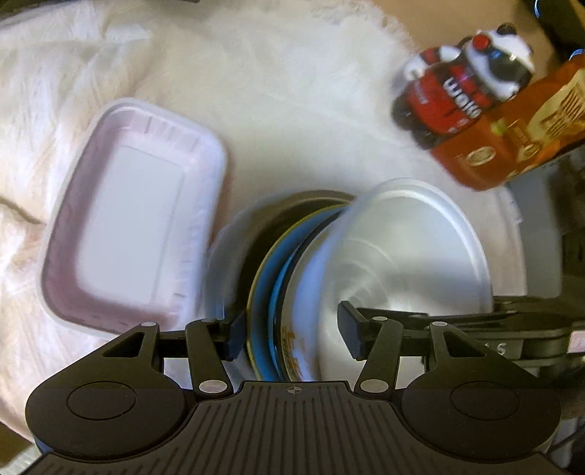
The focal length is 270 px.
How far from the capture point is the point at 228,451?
4.0 cm

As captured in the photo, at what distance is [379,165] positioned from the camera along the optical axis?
0.332 meters

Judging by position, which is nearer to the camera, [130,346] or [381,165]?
[130,346]

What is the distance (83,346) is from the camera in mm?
160

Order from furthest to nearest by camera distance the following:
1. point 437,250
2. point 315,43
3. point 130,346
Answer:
point 315,43, point 437,250, point 130,346

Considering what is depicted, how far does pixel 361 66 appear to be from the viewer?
0.316 m

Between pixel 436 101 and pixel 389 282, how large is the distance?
10.55 inches

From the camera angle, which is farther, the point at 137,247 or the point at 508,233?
the point at 508,233

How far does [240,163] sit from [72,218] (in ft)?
0.536

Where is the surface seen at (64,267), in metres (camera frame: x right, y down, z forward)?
(-0.171, 0.021, 0.154)

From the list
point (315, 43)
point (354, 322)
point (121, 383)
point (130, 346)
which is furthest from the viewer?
point (315, 43)

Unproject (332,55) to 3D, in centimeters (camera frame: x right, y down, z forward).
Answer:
(5.3, -24.1, 29.8)

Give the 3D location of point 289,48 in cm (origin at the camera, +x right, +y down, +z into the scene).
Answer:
(-0.3, -23.7, 27.9)

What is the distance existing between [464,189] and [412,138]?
13.8 cm

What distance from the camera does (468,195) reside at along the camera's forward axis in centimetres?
41.3

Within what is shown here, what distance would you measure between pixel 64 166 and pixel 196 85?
156 millimetres

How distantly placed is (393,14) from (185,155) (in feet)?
1.119

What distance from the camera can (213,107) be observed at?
0.255m

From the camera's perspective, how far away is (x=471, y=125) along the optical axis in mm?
305

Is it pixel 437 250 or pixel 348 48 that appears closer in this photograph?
pixel 437 250

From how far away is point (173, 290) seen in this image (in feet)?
0.673

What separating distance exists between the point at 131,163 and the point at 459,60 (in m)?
0.385

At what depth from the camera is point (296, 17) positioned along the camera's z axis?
26.5 cm
